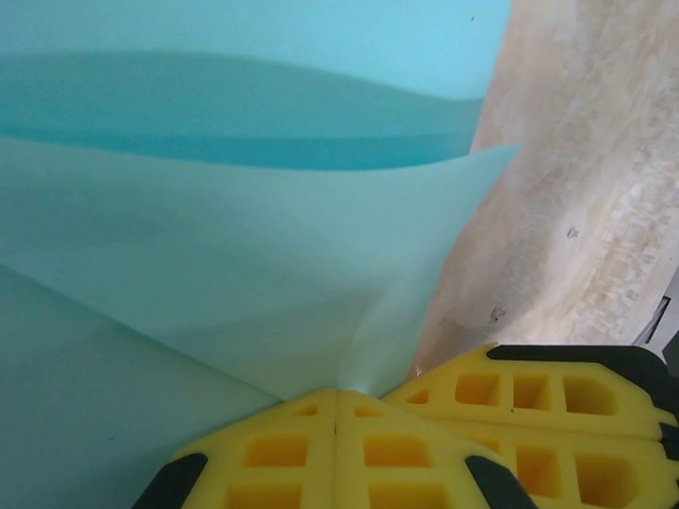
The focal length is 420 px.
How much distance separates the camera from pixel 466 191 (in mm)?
97

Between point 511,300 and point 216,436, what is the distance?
0.378 ft

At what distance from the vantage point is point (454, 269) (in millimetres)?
110

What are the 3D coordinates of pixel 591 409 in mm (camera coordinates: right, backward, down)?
(54, -86, 32)

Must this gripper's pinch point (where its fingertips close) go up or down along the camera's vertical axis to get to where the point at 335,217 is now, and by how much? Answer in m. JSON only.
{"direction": "up", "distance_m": 0.041}

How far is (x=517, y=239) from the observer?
0.427ft

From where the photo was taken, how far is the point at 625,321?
36.5 centimetres

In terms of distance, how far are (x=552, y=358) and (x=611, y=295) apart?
0.226 m

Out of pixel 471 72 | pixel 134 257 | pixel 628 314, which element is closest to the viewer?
pixel 134 257

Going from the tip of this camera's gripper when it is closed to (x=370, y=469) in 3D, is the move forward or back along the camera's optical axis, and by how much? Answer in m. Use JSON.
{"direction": "back", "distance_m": 0.033}

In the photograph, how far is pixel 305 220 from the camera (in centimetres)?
6.7

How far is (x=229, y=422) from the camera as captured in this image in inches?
2.90

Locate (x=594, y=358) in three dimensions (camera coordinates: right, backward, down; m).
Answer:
(0.058, -0.091, 0.022)

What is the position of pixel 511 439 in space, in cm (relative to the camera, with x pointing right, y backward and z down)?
(3.3, -7.7, 3.4)

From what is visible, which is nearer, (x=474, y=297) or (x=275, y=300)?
(x=275, y=300)

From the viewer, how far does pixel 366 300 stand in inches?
3.37

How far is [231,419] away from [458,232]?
0.220 ft

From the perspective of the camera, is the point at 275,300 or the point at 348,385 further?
the point at 348,385

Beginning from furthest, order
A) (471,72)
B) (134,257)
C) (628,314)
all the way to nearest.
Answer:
(628,314) > (471,72) > (134,257)

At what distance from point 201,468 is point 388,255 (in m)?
0.050

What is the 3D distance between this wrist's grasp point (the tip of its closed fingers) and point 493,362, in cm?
3.9

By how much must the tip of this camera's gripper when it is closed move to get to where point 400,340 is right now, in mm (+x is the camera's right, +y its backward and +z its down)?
(16, -8, -14)

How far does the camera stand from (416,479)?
0.192ft

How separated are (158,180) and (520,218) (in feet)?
0.355

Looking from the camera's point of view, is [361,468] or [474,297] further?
[474,297]

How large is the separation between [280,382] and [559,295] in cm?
15.6

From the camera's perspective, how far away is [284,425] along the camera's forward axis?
0.241 ft
